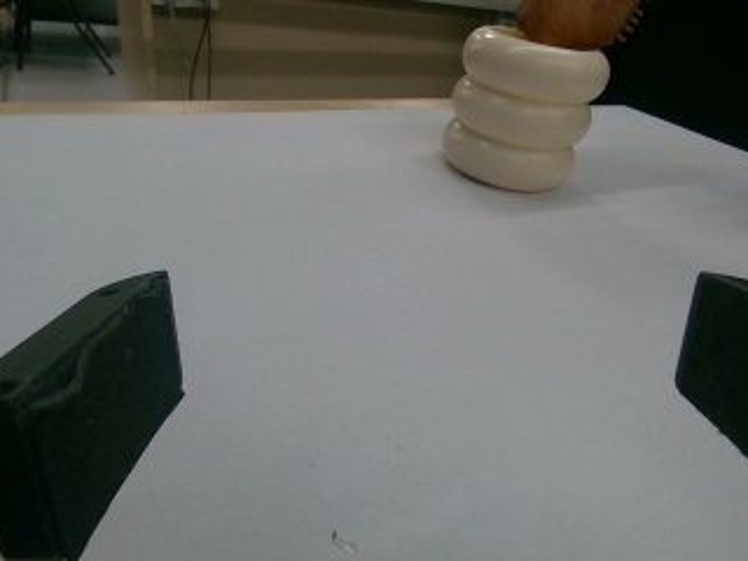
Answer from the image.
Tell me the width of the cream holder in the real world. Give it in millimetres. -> Roughly 100 mm.
